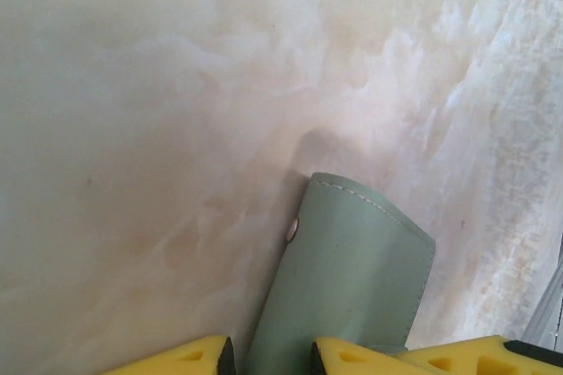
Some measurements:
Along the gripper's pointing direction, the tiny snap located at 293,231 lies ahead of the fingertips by 18 mm.
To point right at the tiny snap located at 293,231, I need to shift 5 mm right and 24 mm up.
